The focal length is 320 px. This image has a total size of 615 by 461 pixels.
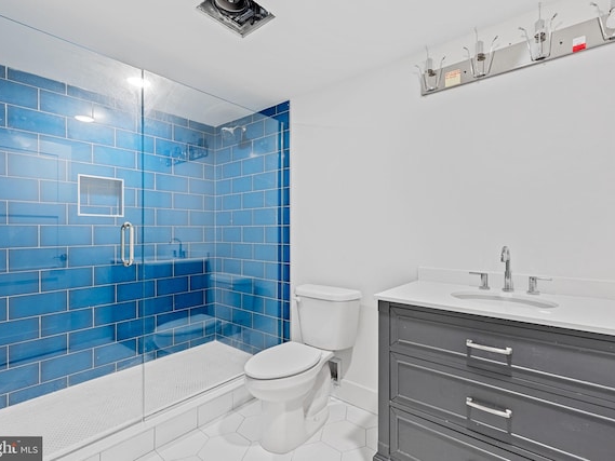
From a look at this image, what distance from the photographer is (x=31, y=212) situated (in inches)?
75.9

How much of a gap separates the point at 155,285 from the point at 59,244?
65cm

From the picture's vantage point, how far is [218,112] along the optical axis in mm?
2405

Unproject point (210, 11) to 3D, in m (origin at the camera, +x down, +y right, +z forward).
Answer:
(-1.04, -0.46, 1.54)

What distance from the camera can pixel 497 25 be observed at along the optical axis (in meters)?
1.58

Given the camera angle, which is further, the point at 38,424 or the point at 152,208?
the point at 152,208

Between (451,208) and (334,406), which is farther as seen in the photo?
(334,406)

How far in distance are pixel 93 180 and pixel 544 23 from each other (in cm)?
268

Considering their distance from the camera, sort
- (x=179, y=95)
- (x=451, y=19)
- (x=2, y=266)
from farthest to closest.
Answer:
1. (x=179, y=95)
2. (x=2, y=266)
3. (x=451, y=19)

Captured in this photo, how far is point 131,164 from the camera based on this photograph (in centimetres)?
236

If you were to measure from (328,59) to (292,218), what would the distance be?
1.11 meters

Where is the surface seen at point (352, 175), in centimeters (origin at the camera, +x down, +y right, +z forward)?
(-36, 30, 212)

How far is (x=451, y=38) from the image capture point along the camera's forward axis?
1.71 m

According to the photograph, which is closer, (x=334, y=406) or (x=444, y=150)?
(x=444, y=150)

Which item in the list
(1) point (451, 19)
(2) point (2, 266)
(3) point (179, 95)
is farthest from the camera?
(3) point (179, 95)

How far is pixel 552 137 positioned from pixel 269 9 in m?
1.43

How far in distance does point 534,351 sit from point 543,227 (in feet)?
2.15

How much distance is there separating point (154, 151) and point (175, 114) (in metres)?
0.29

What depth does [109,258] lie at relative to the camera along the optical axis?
2291 mm

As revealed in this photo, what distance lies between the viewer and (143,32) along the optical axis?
1.70m

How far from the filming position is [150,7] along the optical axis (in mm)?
1503

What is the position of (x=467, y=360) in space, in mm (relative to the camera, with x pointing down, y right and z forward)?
(490, 606, 1212)

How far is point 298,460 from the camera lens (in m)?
1.58
